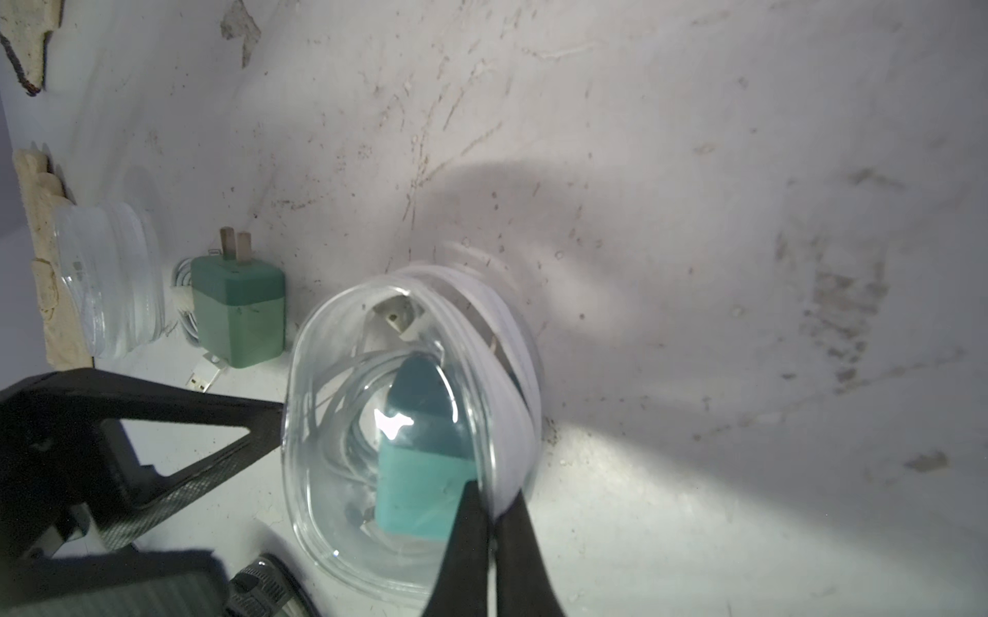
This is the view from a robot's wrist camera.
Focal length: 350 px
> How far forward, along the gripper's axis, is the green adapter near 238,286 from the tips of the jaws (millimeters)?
84 mm
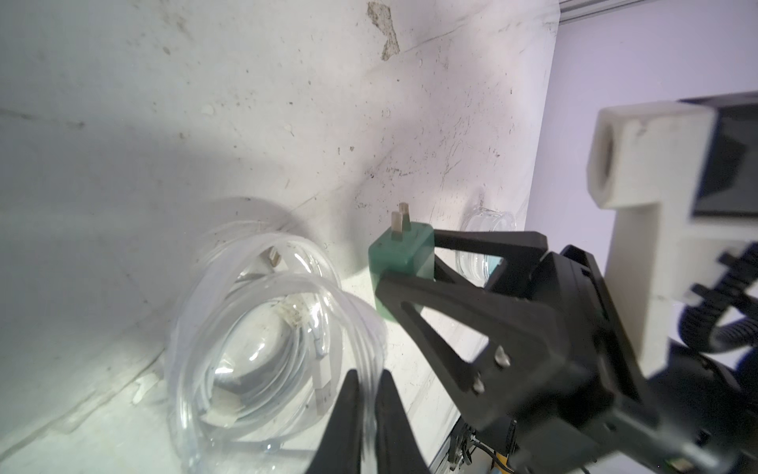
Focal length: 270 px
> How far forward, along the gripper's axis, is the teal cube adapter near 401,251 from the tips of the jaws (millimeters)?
59 mm
